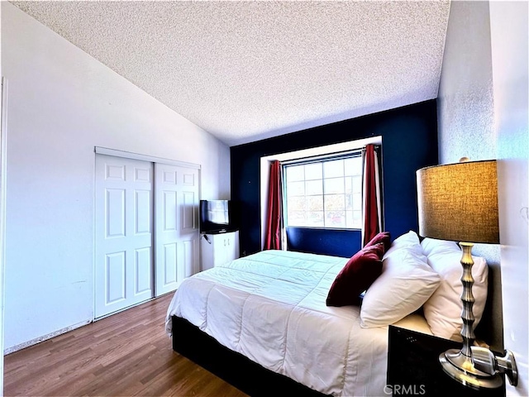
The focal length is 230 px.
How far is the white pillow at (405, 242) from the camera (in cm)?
186.3
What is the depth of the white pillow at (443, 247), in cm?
162.5
